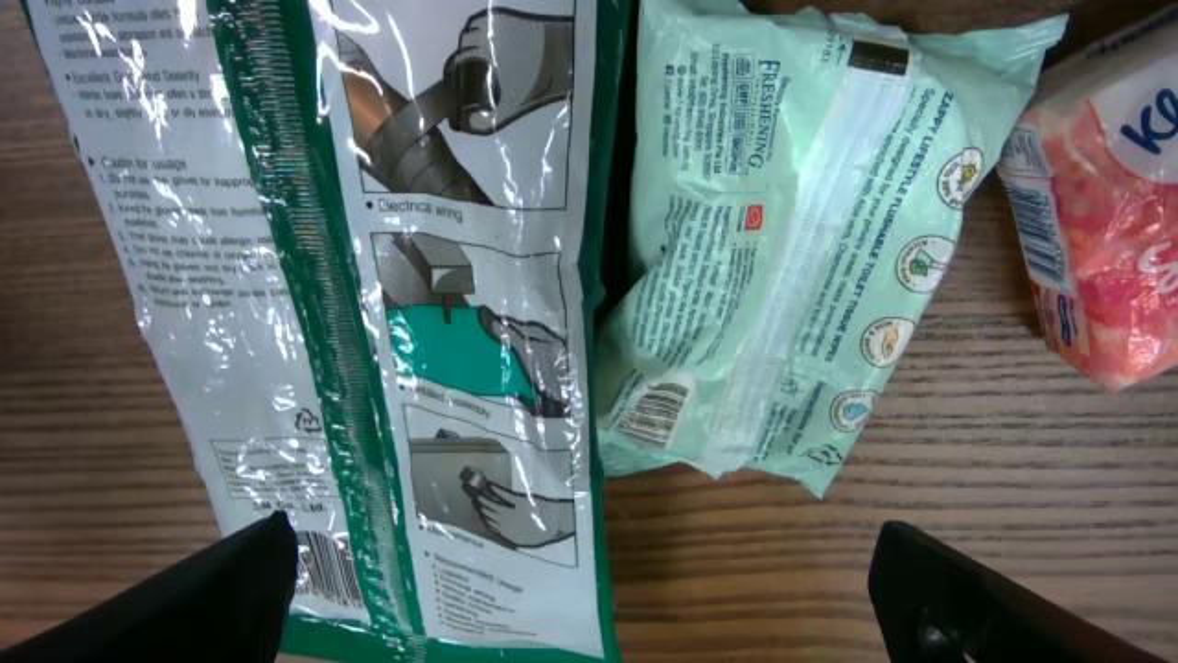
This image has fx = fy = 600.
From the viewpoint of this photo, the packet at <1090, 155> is 0.118 m away.
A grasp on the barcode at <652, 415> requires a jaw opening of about 0.011 m.
